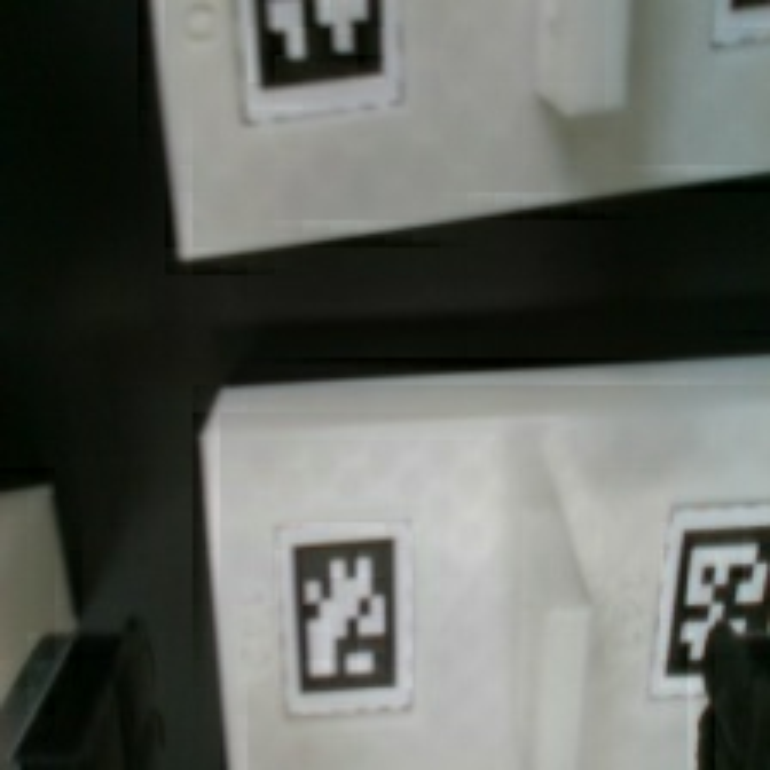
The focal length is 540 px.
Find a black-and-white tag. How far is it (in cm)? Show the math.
Pixel: (345, 589)
Edges: (283, 618), (410, 618)
Apparent size = 410 - 283 = 127 px
Physical size ≈ 2.5 cm
Distance from the camera = focal length * physical size / apparent size = 540 * 2.5 / 127 = 10.6 cm
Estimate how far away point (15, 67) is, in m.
0.096
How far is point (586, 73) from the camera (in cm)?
6.9
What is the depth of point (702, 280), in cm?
10.4
